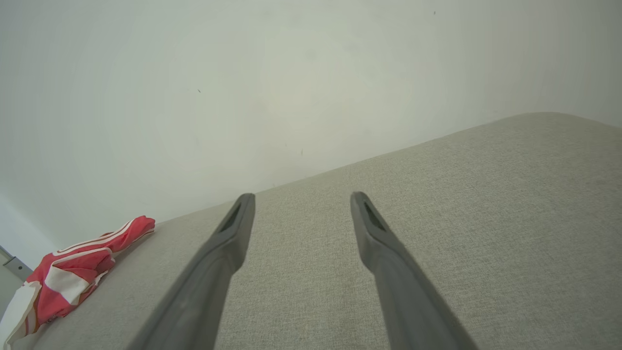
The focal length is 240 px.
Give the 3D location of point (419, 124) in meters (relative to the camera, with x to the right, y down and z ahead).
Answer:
(0.263, -0.172, 0.585)

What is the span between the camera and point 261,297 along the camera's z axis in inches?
10.08

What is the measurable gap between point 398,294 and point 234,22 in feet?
2.14

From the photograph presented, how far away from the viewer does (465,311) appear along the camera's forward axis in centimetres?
17.6

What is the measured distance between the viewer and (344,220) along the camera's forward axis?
0.31m

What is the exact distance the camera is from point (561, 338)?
0.14 meters

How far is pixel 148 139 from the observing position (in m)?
0.68

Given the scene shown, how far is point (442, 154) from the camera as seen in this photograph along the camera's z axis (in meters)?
0.37

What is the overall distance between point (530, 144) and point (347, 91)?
376 millimetres

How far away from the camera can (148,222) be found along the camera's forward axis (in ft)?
1.69

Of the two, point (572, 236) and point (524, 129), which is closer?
point (572, 236)

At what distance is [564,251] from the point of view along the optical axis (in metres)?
0.18

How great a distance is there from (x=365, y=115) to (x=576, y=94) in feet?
1.58

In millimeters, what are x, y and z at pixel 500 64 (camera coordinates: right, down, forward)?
(414, -284, 508)

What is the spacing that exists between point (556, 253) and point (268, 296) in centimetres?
26.3

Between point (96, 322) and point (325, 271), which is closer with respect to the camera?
point (325, 271)

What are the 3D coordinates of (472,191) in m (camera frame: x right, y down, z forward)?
(0.185, -0.002, 0.273)

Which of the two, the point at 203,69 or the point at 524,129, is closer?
the point at 524,129

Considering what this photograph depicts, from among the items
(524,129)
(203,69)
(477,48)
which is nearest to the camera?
(524,129)

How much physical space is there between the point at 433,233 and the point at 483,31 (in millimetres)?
512

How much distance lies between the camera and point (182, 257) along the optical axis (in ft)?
1.23

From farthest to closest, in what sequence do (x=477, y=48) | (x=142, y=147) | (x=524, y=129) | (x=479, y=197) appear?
(x=142, y=147) → (x=477, y=48) → (x=524, y=129) → (x=479, y=197)

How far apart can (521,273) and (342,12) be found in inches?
22.04
